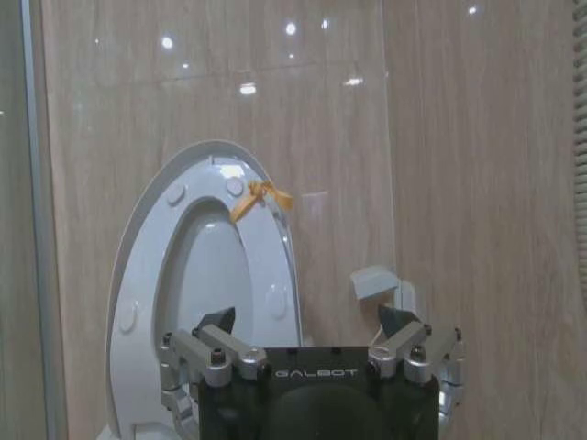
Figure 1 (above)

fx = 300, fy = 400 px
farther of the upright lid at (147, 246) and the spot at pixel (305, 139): The spot at pixel (305, 139).
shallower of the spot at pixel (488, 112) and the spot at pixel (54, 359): The spot at pixel (488, 112).
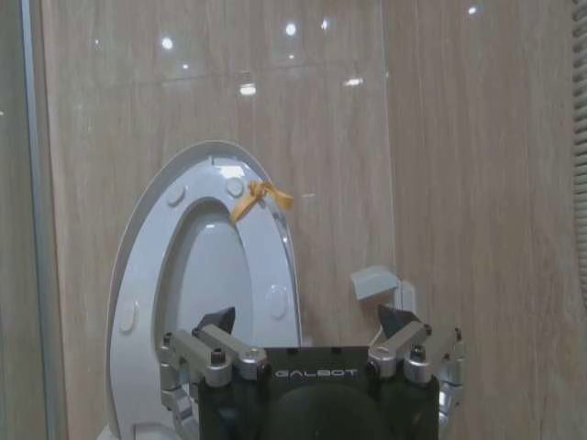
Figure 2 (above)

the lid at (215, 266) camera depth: 64.9 centimetres.
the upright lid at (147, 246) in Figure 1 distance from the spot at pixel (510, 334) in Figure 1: 65.3 centimetres.
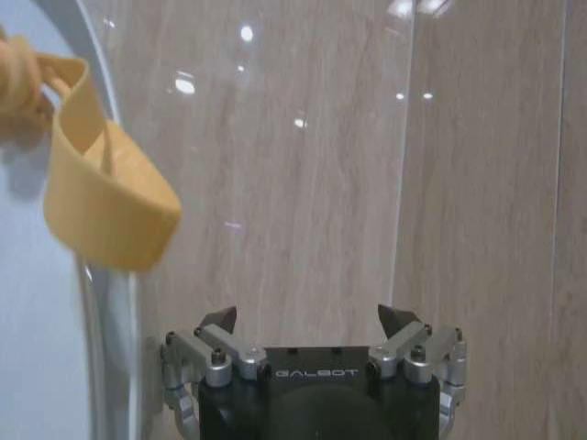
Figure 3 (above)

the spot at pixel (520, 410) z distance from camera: 38.3 centimetres.
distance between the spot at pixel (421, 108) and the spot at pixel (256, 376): 63.0 centimetres.
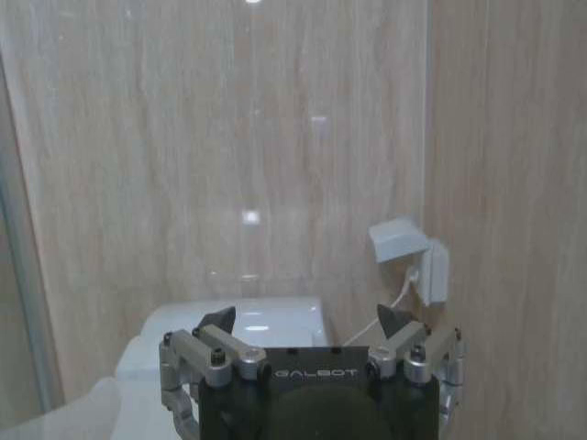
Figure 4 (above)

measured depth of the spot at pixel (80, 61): 76.2 centimetres.
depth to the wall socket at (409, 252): 64.9 centimetres.
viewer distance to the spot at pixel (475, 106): 52.7 centimetres.
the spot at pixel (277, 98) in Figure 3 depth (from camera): 61.1 centimetres.
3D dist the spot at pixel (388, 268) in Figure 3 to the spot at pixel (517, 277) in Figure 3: 26.6 centimetres.
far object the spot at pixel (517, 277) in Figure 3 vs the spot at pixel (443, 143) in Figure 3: The spot at pixel (443, 143) in Figure 3.
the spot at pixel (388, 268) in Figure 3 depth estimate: 65.6 centimetres.
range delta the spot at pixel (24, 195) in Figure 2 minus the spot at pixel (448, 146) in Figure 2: 31.0 centimetres.
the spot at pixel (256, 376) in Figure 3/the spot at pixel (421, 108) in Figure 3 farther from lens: The spot at pixel (421, 108) in Figure 3.
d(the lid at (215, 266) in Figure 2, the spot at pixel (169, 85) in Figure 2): 54.5 centimetres.
